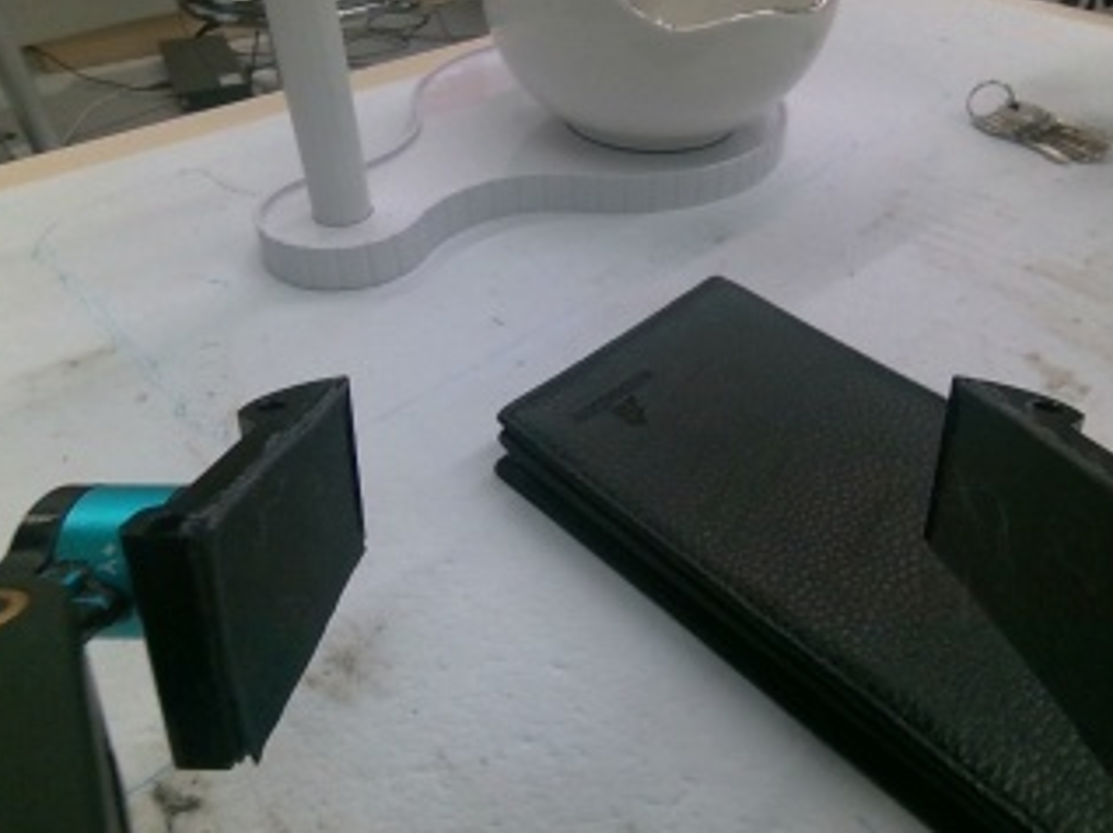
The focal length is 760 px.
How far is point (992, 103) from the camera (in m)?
0.395
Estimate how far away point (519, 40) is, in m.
0.275
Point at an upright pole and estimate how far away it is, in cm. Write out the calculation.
Pixel: (313, 99)
Edge pixels: (293, 112), (351, 101)
Size in the image = sqrt((351 - 293)**2 + (112 - 101)**2) = 59 px
Actual size ~ 1.8 cm
Depth = focal length * actual size / size in the image = 760 * 1.8 / 59 = 23.2 cm
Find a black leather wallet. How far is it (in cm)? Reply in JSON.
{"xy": [747, 467], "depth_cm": 17.8}
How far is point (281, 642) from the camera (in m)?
0.077
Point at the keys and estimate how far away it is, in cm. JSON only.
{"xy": [1037, 127], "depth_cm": 36.6}
